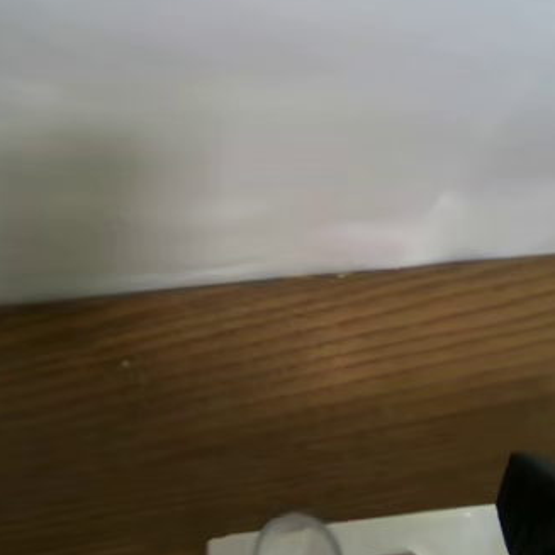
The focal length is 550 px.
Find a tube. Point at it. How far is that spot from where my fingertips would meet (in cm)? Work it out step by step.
Where the fingertips would meet: at (229, 484), depth ≈ 9.7 cm
Tube: at (299, 554), depth ≈ 21.3 cm
Ahead = object depth - fingertip depth = 21.3 - 9.7 = 11.6 cm
Right of the fingertips ≈ 2.7 cm
Down from the fingertips ≈ 7.0 cm
Distance = sqrt(ahead^2 + right^2 + down^2) = sqrt(11.6^2 + 2.7^2 + 7.0^2) = 13.8 cm
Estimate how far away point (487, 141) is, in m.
0.227
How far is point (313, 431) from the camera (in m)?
0.244
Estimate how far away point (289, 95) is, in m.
0.193
